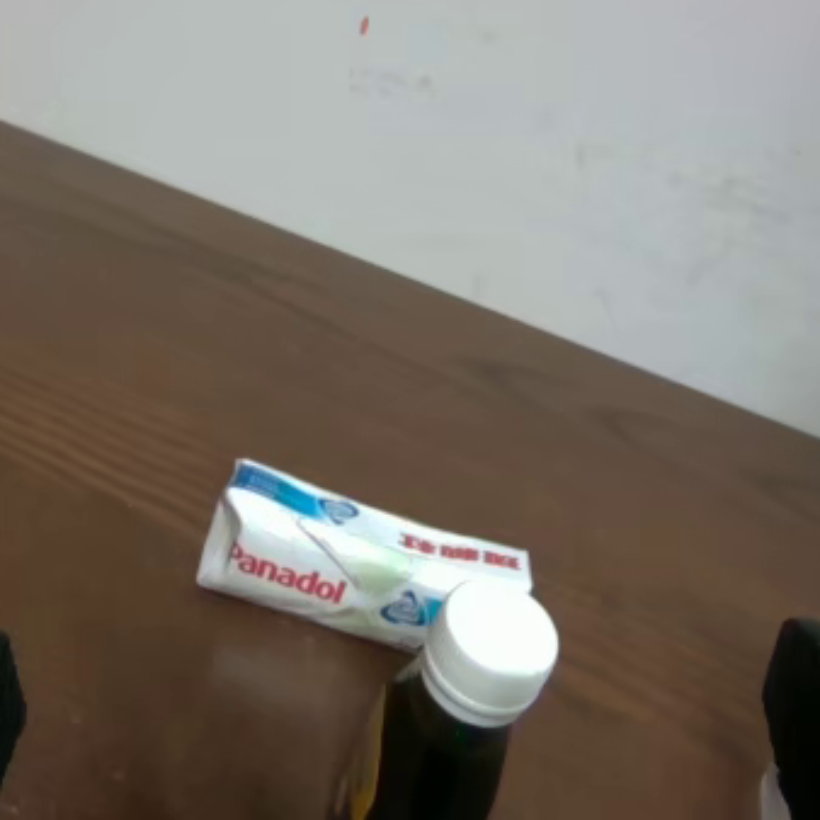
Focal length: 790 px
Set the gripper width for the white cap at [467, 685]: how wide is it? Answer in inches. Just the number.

1.1

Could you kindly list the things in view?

Panadol box, dark bottle with a lid, pale wall, dark gripper tips

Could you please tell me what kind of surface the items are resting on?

A brown wood-grain surface

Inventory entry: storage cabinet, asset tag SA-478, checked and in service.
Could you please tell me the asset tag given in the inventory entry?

SA-478

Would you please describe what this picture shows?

A dark bottle stands in front of a crumpled Panadol box on a brown surface beside a pale wall, with dark gripper tips at the edges.

